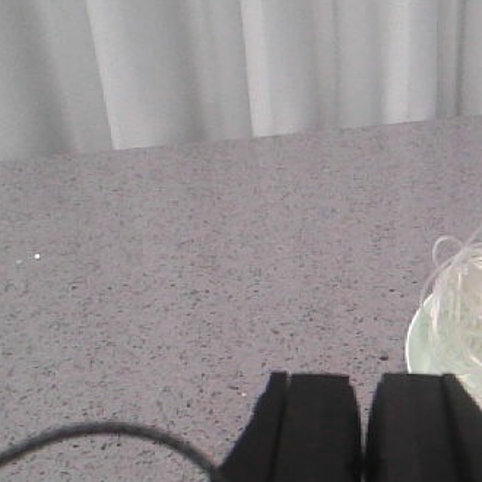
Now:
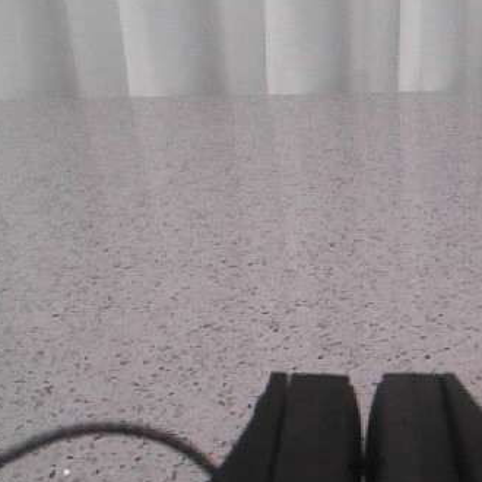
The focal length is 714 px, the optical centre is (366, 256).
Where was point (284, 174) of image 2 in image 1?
[136, 289]
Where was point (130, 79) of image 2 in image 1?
out of view
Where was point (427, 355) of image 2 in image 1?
out of view
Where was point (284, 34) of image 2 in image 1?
[124, 87]
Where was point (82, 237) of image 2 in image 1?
out of view
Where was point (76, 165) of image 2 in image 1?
out of view
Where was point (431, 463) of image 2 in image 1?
on the gripper
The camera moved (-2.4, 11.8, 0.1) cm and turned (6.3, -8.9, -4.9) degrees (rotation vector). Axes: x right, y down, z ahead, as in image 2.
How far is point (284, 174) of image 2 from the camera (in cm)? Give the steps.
In image 1: (136, 289)
Lens distortion: small
Without the rotation = (136, 289) rotated by (-6.3, 8.9, 4.9) degrees = (247, 351)
Parallax in y = 351 - 174 = 177 px
Pixels from centre = 351 - 256 = 95 px
Depth = (focal length * move down - pixels from centre * move ahead) / parallax = (714 * 11.8 - 95 * 0.1) / 177 = (8425.2 - 9.5) / 177 = 8415.7 / 177 = 47.5 cm
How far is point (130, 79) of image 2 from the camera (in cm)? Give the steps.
In image 1: out of view, so can't triangulate
Estimated depth: about 68.2 cm
